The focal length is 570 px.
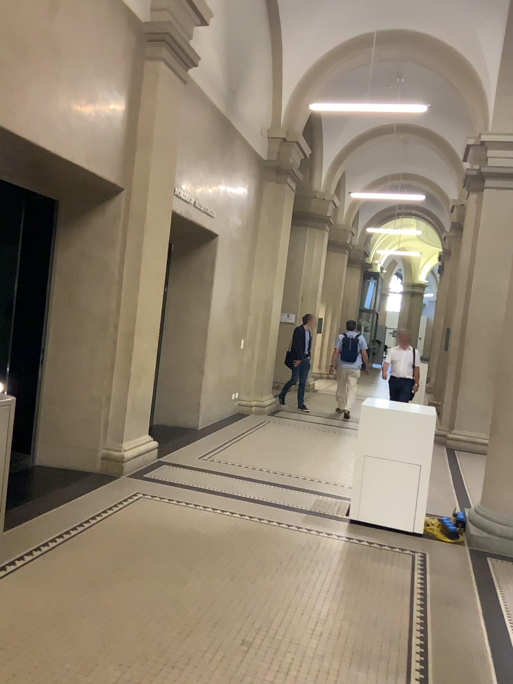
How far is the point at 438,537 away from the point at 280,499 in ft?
4.33

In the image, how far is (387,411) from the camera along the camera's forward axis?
4.73m

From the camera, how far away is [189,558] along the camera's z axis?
3678 millimetres

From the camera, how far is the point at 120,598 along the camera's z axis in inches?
121

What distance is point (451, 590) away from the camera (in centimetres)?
360

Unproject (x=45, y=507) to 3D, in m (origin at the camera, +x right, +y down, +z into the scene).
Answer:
(-1.56, 1.29, 4.22)

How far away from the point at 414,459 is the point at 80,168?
363cm

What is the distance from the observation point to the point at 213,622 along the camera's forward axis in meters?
2.95

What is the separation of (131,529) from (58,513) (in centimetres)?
57

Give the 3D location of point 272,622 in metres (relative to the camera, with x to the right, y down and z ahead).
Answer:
(0.09, 1.53, 3.01)

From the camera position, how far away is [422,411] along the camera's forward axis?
15.4ft

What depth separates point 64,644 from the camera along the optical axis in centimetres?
262

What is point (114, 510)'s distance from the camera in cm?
435

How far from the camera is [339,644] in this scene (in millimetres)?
2879

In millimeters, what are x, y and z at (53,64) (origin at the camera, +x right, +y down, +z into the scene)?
(-1483, -1984, 4168)

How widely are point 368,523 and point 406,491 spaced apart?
40cm

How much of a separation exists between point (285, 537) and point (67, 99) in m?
3.74
